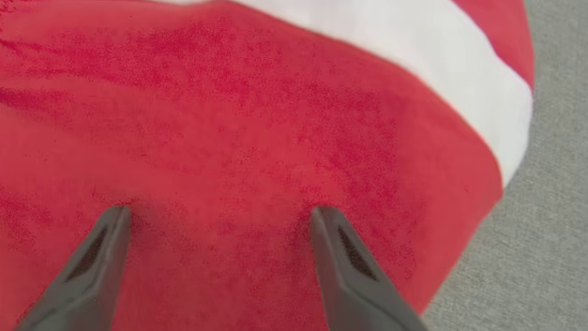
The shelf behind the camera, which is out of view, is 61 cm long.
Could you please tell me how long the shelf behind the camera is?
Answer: 61 cm
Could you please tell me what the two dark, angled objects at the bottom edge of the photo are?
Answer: The gripper's fingers
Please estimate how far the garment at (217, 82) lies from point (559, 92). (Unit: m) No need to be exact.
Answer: It's about 0.19 m.
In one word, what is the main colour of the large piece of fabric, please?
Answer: Red
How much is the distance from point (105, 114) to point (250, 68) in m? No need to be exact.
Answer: I'd say 0.04 m.
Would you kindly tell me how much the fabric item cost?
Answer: I can't tell from a photo
